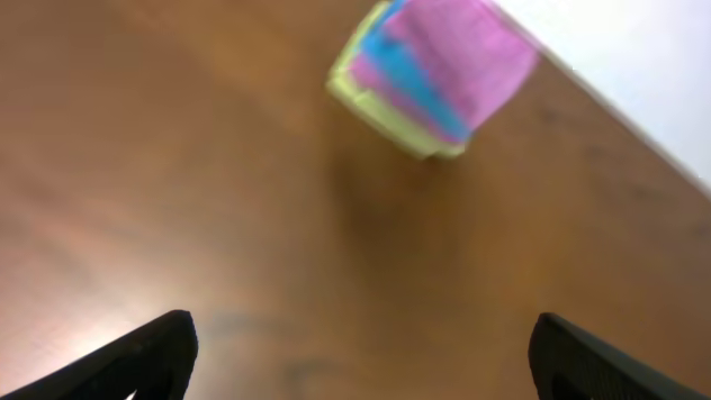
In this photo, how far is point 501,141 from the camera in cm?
50.5

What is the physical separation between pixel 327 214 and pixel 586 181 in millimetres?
398

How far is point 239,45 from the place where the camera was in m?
0.421

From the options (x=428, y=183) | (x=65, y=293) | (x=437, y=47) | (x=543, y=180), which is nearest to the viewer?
(x=65, y=293)

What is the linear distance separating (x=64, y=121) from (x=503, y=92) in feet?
1.517

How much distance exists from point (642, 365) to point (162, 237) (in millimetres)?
385

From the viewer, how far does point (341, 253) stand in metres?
0.411

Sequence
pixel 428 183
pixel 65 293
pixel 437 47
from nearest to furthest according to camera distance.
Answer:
pixel 65 293 < pixel 437 47 < pixel 428 183

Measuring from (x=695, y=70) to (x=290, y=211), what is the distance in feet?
1.929

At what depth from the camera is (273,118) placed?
1.370 feet

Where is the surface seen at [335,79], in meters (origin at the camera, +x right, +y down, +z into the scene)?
(-0.024, -0.147, 0.443)

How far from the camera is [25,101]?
0.350 metres

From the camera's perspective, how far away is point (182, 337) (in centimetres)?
9.0

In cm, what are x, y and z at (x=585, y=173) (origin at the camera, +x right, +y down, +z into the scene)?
(34.5, -4.0, 53.9)

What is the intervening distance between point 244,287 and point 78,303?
0.146 m

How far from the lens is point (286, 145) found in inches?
16.39

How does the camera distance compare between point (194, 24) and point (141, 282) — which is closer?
point (141, 282)

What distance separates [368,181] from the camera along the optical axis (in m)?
0.436

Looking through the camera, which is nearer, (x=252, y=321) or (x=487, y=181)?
(x=252, y=321)

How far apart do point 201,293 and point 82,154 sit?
0.179 meters

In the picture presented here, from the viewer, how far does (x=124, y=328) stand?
0.339m

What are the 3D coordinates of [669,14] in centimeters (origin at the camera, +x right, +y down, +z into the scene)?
(40.9, -24.2, 46.6)

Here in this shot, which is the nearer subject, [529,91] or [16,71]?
[16,71]
